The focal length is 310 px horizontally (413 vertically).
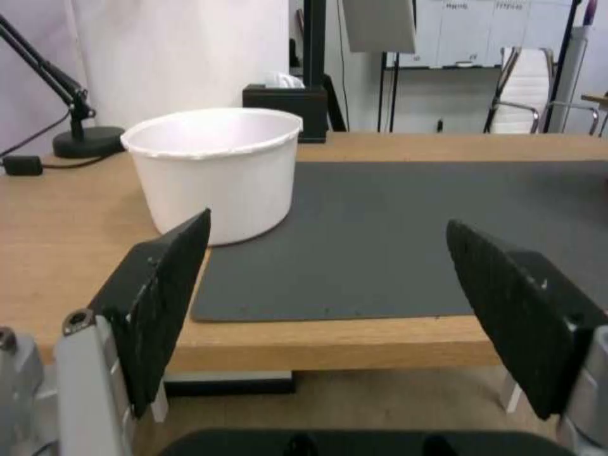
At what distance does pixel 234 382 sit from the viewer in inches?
46.98

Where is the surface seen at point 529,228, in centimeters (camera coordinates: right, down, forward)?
(30.3, 0.0, 41.0)

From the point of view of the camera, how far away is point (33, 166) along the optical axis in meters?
0.549

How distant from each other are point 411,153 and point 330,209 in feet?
1.099

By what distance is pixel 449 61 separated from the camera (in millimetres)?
2739

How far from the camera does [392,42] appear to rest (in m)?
1.820

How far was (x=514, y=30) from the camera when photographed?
106.25 inches

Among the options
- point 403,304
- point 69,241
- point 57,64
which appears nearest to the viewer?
point 403,304

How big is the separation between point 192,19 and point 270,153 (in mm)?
605

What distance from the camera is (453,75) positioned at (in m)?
2.953

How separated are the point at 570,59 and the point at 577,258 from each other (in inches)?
135.14

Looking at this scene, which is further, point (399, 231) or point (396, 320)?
point (399, 231)

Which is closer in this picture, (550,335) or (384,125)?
(550,335)

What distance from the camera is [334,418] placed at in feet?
3.704

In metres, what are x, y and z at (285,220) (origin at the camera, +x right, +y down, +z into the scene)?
(-0.025, -0.008, 0.418)

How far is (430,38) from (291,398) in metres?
2.569

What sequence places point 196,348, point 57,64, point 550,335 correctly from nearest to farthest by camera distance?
point 550,335 < point 196,348 < point 57,64

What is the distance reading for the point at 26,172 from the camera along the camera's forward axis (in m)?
0.551

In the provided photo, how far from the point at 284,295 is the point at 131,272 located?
21.5cm

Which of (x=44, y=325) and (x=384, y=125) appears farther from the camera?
(x=384, y=125)

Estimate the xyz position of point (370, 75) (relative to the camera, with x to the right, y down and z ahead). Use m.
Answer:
(0.631, -1.091, 2.919)

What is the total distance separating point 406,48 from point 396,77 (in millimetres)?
290

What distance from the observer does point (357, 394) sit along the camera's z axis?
47.87 inches
